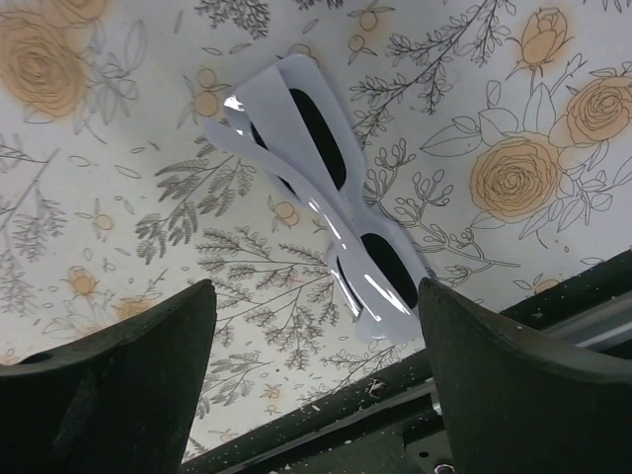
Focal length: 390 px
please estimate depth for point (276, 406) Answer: Approximately 10.3 in.
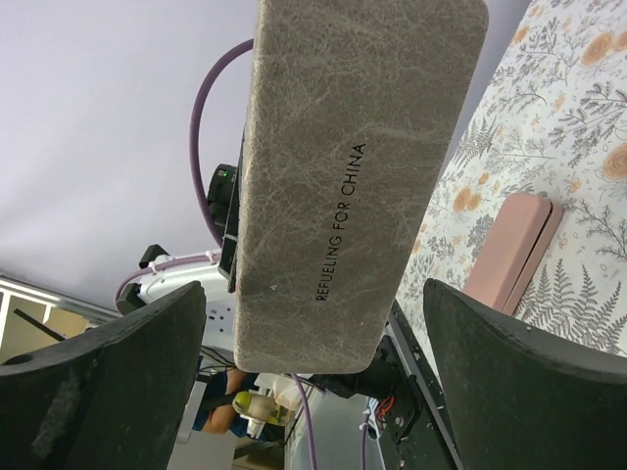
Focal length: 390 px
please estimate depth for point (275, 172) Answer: Approximately 4.8 in.
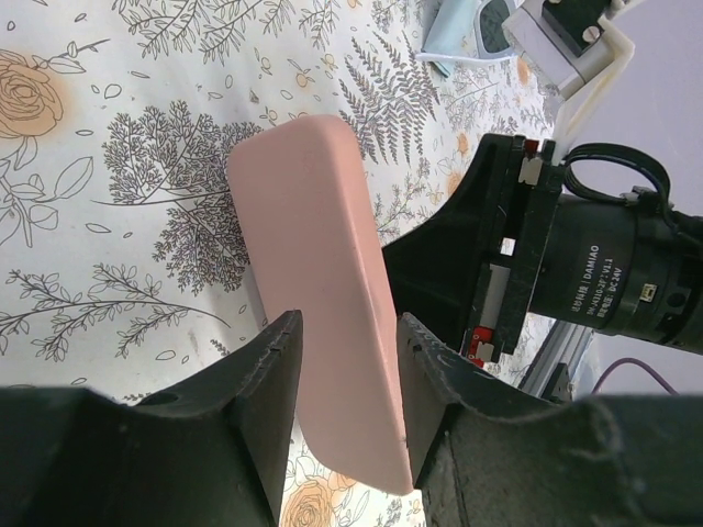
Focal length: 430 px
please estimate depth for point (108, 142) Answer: Approximately 6.7 in.
